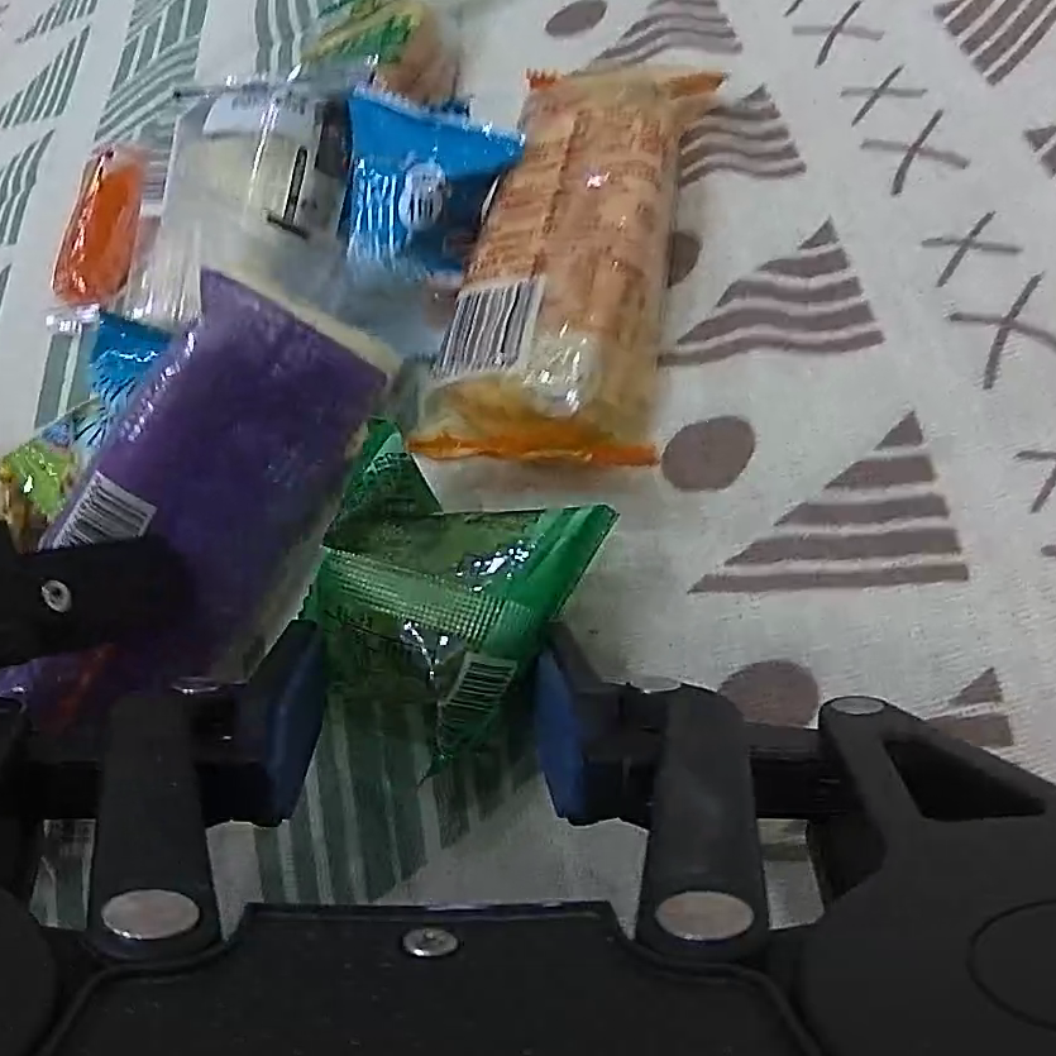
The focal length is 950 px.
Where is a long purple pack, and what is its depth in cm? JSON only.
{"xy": [224, 458], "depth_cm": 17.5}
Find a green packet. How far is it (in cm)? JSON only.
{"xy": [435, 607], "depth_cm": 12.8}
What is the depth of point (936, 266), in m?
0.154
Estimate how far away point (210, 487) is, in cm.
17.5
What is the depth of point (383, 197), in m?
0.202
